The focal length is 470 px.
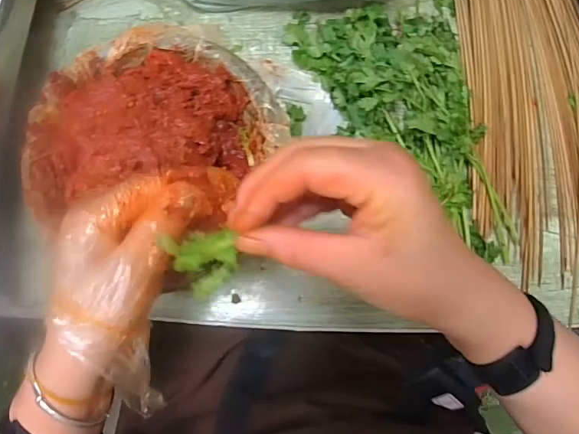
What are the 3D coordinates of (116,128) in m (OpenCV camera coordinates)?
(-0.134, -0.070, 0.345)

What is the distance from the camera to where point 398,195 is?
202mm

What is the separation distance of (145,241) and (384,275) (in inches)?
4.69

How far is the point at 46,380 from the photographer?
0.22 m

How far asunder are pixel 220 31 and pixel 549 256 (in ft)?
1.28

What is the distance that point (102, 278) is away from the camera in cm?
21.9

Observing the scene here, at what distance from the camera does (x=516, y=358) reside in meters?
0.24

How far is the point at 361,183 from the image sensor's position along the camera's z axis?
201 millimetres

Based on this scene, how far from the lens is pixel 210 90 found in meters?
0.37

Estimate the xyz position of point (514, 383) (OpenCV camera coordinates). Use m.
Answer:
(0.139, 0.099, 0.249)

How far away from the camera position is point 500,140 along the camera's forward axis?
1.354 ft

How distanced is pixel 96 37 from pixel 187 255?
31.6 centimetres

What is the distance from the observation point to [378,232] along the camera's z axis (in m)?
0.21

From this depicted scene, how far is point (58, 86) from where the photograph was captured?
346mm

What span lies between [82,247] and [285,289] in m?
0.20

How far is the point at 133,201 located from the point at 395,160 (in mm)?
135

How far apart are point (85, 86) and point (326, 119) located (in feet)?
0.69

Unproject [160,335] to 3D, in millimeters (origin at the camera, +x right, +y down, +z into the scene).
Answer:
(-147, 137, 515)
